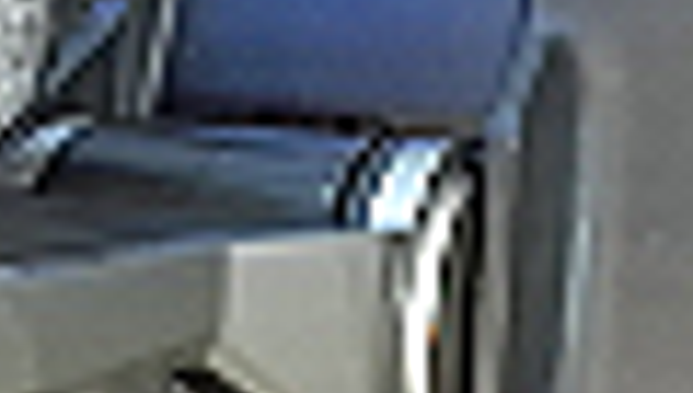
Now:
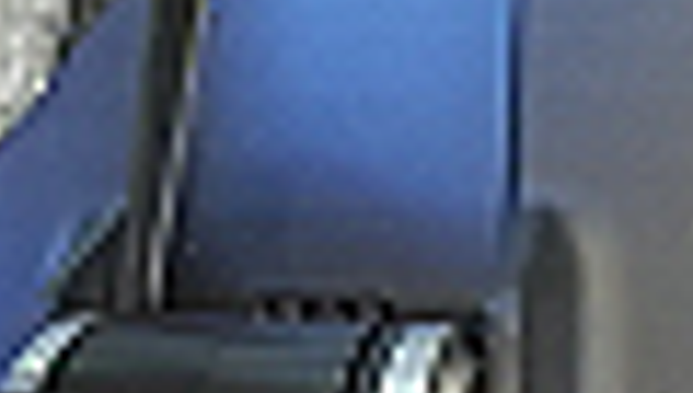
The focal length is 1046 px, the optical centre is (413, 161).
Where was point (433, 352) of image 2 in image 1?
[431, 165]
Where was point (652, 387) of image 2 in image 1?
[647, 215]
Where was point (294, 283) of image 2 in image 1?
[292, 97]
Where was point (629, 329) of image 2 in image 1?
[629, 159]
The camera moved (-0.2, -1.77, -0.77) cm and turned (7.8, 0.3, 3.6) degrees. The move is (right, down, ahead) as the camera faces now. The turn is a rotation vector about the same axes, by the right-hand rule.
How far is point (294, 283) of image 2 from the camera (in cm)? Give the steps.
Same point in image 1: (292, 97)
Lens distortion: small
Corrected for the turn = (292, 97) rotated by (-7.8, -0.3, -3.6) degrees = (287, 247)
Parallax in y = 247 - 283 = -36 px
Pixels from centre = 247 - 161 = 86 px
Depth = (focal length · move down - pixels from centre · move ahead) / parallax = (1046 · (-1.77) - 86 · (-0.77)) / (-36) = (-1851.42 - (-66.22)) / (-36) = -1785.2 / (-36) = 49.6 cm
